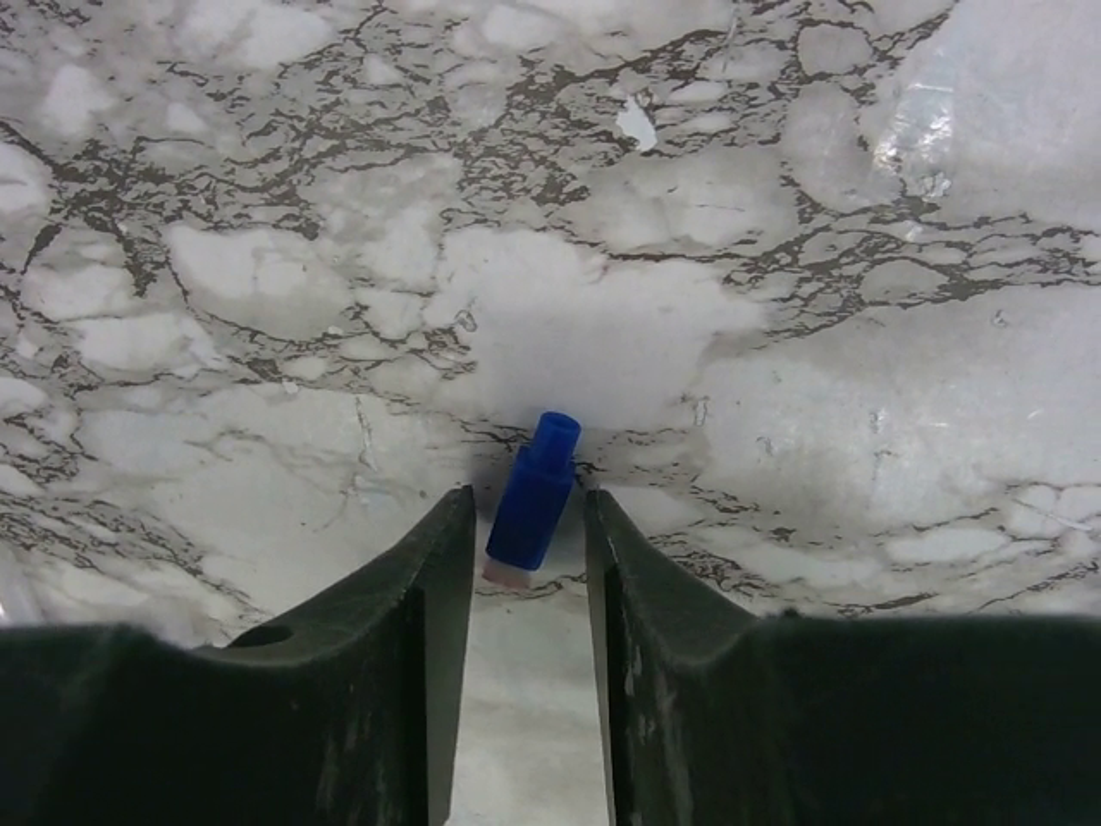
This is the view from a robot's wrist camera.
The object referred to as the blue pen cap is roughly 3 cm long.
